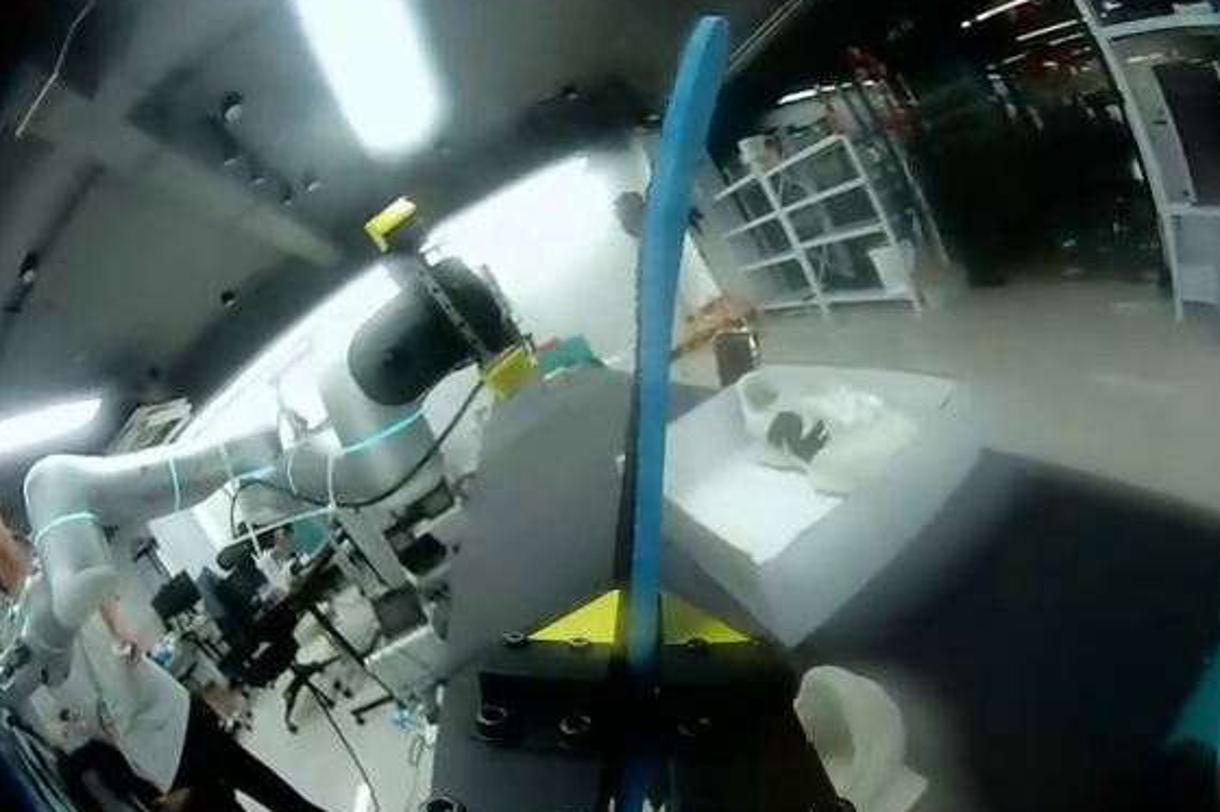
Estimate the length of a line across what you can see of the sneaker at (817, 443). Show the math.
Physical size ~ 10.8 cm
Edge pixels: (810, 475), (832, 386)
Apparent size = sqrt((832 - 810)**2 + (475 - 386)**2) = 92 px
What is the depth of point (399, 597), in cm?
167.4
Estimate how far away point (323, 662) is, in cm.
221.7
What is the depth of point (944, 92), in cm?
278.1
